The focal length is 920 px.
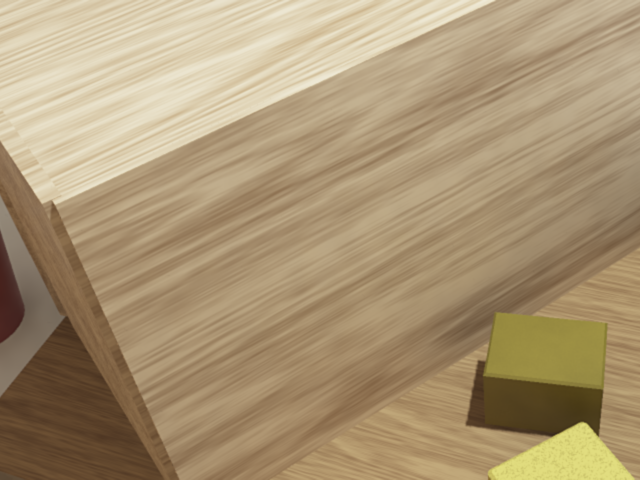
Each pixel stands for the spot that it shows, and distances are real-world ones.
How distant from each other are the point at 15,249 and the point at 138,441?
232 millimetres

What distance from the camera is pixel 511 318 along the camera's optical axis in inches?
20.92

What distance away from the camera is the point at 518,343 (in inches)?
20.36

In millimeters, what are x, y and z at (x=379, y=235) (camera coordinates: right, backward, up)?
(31, -471, 2)

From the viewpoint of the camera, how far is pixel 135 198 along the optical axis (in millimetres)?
378

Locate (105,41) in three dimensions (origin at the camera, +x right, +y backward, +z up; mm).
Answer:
(-104, -450, 96)

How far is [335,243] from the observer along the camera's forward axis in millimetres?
457

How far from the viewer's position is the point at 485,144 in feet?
1.568

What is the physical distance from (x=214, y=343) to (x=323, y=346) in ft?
0.232

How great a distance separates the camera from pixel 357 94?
1.353ft

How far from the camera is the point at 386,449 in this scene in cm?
53.5

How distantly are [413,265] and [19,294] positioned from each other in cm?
31.0

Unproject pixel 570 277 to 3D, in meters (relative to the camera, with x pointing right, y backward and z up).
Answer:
(0.164, -0.594, -0.025)

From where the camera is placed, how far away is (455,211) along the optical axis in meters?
0.494

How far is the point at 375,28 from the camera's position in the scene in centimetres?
42.4

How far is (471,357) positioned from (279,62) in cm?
25.1
